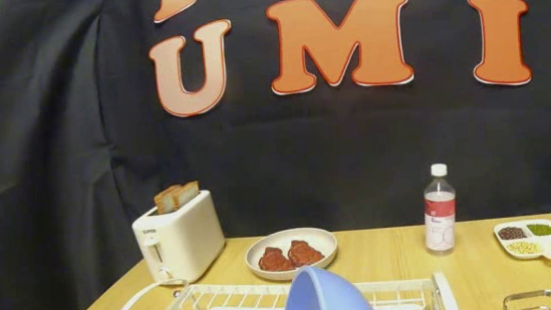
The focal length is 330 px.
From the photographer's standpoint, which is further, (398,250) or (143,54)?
(143,54)

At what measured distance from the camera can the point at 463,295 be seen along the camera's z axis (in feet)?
1.291

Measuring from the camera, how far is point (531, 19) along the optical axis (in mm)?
594

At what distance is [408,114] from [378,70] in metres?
0.146

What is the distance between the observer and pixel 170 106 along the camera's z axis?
3.118 ft

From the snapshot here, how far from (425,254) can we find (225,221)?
0.594 metres

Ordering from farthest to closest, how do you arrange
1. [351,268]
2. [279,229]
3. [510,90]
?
[279,229], [510,90], [351,268]

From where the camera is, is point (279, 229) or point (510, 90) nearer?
point (510, 90)

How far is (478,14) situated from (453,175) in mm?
493

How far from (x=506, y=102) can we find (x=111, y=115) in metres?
1.182

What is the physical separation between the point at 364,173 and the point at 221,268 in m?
0.435

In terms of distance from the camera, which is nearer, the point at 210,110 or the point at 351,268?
the point at 351,268

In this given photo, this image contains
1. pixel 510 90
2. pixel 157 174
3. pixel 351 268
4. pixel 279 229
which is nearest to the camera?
pixel 351 268

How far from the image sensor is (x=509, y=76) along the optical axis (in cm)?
64.3

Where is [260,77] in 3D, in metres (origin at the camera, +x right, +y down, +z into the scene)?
(-0.050, -0.232, 0.851)

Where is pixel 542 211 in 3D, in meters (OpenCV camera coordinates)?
(0.693, 0.140, 0.645)

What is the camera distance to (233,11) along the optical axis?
33.28 inches

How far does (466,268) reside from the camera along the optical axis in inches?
18.68

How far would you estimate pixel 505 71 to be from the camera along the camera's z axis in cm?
64.6

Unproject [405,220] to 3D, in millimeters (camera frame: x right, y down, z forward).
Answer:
(334, 189, 781)

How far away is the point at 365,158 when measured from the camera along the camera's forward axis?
79.7cm

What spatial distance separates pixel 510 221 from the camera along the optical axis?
64.3 cm

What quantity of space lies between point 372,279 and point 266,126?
520 millimetres
